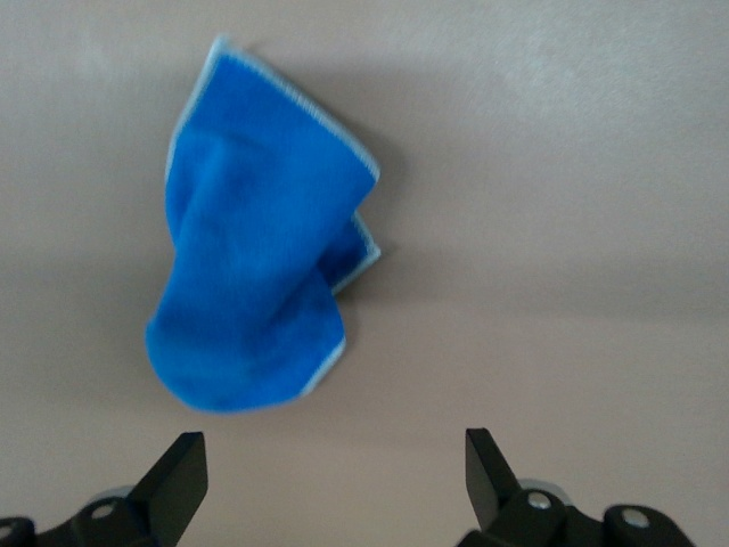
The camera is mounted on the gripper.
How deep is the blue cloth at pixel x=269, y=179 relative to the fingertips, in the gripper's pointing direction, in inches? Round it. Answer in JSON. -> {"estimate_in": 4}
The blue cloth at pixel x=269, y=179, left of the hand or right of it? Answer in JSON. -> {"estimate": "left"}
